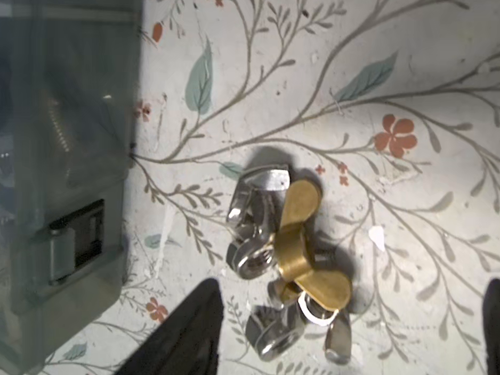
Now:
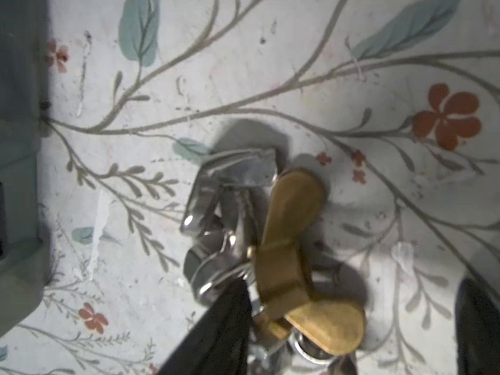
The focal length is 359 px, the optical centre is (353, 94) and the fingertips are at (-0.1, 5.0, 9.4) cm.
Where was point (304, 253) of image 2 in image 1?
[309, 239]
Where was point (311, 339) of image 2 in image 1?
[314, 299]
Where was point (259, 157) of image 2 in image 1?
[277, 169]
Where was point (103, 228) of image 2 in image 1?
[168, 234]
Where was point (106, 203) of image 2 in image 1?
[171, 214]
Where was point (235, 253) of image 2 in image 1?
[262, 237]
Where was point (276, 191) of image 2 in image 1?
[289, 193]
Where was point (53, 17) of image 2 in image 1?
[142, 85]
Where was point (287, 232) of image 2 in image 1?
[296, 221]
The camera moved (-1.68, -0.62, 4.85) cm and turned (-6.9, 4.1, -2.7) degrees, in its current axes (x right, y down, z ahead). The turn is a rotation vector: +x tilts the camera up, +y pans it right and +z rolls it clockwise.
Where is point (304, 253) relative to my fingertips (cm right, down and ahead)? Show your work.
In image 1: (309, 239)
Lens distortion: small
Without the rotation = (309, 239) rotated by (6.9, -4.1, 2.7) degrees = (279, 189)
Disparity in y = 189 − 253 = -64 px
Pixels from centre = 189 − 94 = 95 px
Depth = (focal length × move down − pixels from centre × move ahead) ÷ disparity = (359 × (-0.62) − 95 × 4.85) ÷ (-64) = (-222.58 − 460.75) ÷ (-64) = -683.33 ÷ (-64) = 10.7 cm
Right of the camera ≈ -1.5 cm
Down from the camera ≈ 4.4 cm
From the fingertips = (right, down, depth) − fingertips = (-1.5, 4.4, 10.7) − (-0.1, 5.0, 9.4) = (-1.4, -0.6, 1.3) cm
Would the fingertips close on that exact spot? maybe
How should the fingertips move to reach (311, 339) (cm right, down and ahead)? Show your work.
In image 1: (314, 299)
Lens distortion: small
Without the rotation = (314, 299) rotated by (6.9, -4.1, 2.7) degrees = (283, 244)
Disparity in y = 244 − 339 = -95 px
Pixels from centre = 244 − 94 = 150 px
Depth = (focal length × move down − pixels from centre × move ahead) ÷ disparity = (359 × (-0.62) − 150 × 4.85) ÷ (-95) = (-222.58 − 727.5) ÷ (-95) = -950.08 ÷ (-95) = 10.0 cm
Right of the camera ≈ -1.2 cm
Down from the camera ≈ 6.4 cm
From the fingertips = (right, down, depth) − fingertips = (-1.2, 6.4, 10.0) − (-0.1, 5.0, 9.4) = (-1.1, 1.4, 0.6) cm
Would the fingertips close on that exact spot? maybe
